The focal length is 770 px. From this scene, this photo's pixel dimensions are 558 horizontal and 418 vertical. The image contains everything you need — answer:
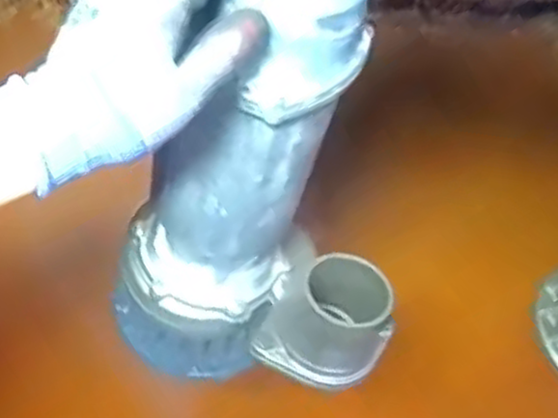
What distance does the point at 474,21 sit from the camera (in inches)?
66.44

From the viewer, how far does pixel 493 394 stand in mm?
1239

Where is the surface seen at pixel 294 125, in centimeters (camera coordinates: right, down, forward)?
(0.9, -5.4, 51.0)

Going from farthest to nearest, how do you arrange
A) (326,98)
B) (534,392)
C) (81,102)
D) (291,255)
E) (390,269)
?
(390,269)
(534,392)
(291,255)
(326,98)
(81,102)

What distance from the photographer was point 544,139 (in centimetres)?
149.8

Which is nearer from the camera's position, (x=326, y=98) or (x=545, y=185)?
(x=326, y=98)

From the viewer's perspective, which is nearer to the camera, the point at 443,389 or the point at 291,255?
the point at 291,255

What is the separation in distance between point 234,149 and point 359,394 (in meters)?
0.850

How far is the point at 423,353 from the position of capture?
4.232 feet

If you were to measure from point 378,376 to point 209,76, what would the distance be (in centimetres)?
96.7

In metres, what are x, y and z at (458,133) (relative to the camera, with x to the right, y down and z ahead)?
(0.335, -0.140, 1.524)

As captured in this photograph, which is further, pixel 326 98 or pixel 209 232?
pixel 209 232

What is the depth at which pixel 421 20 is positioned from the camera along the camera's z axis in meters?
1.651

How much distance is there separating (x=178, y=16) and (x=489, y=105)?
1249mm

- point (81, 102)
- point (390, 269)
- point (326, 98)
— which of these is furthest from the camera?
point (390, 269)

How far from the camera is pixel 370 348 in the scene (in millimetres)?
643

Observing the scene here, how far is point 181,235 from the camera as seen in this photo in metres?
0.590

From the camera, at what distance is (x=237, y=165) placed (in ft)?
1.745

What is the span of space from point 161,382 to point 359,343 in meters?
0.704

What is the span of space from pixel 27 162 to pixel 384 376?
0.993m

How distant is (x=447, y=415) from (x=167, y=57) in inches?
39.02

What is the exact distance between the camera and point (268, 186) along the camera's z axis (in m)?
0.553

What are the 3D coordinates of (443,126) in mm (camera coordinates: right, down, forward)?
(310, -154, 1531)
